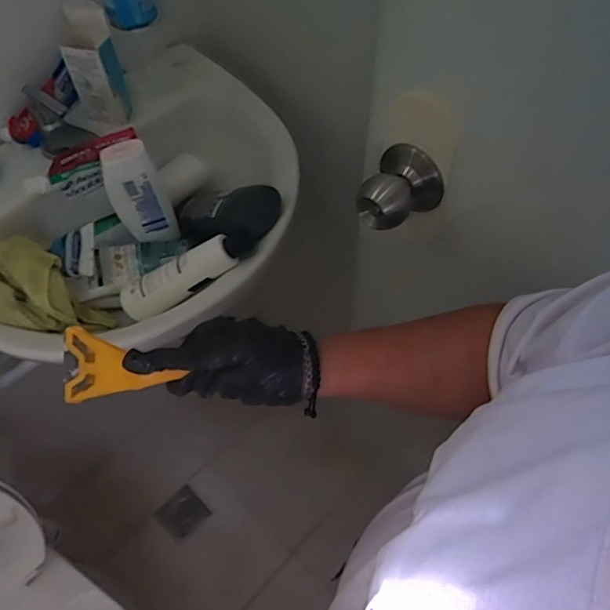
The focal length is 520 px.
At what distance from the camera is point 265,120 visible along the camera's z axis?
2.283ft

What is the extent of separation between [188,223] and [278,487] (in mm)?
839

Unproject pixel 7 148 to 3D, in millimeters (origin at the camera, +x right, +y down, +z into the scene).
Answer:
(-383, -201, 664)

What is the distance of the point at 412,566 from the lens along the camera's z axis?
263 millimetres

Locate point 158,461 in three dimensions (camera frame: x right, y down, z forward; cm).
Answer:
(-34.6, 37.0, 122.2)

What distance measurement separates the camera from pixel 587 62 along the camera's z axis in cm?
45.7

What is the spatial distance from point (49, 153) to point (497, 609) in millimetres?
691

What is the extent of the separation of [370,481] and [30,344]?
0.965 m

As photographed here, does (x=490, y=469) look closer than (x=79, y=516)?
Yes

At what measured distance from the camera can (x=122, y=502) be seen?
3.946 ft

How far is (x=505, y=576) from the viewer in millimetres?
209

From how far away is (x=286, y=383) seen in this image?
41.2 centimetres

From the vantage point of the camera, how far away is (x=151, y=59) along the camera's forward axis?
71.1cm

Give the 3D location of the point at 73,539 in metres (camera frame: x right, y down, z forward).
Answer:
(-0.522, 0.528, 1.164)

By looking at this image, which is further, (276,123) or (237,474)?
(237,474)

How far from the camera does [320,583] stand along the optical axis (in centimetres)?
115.5

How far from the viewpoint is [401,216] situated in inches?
19.11

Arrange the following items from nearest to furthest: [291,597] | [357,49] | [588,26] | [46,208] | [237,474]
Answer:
[588,26] < [357,49] < [46,208] < [291,597] < [237,474]

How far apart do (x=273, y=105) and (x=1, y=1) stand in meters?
0.447

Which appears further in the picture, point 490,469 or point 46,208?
point 46,208

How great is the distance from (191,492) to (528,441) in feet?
3.718

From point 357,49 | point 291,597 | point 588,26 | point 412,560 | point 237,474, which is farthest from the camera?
point 237,474

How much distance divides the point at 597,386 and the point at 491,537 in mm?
90
